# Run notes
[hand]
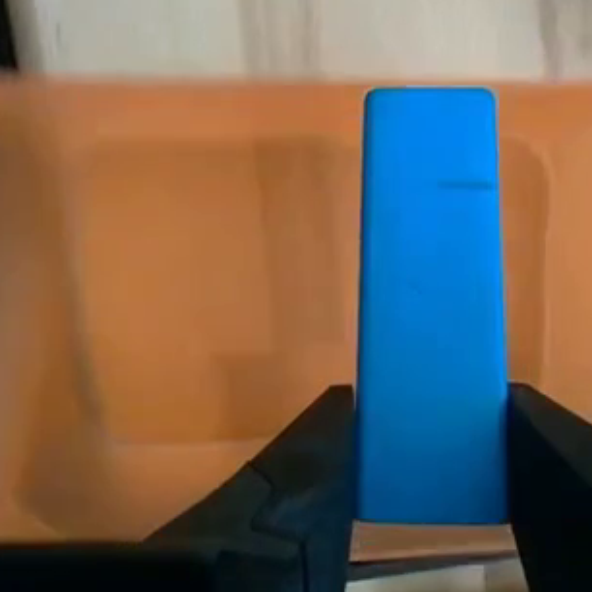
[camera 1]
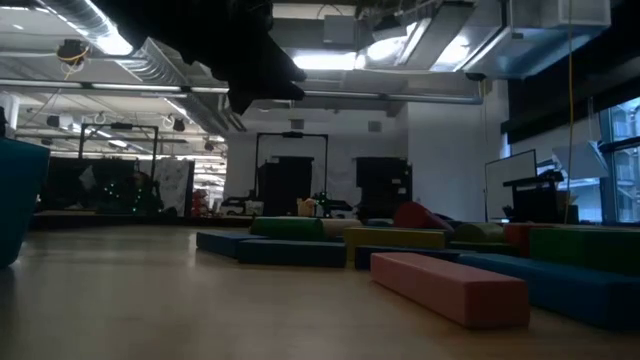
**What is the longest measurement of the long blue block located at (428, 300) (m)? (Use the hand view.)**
0.074 m.

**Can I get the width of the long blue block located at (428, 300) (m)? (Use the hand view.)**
0.023 m.

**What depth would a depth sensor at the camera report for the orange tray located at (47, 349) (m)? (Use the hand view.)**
0.203 m.

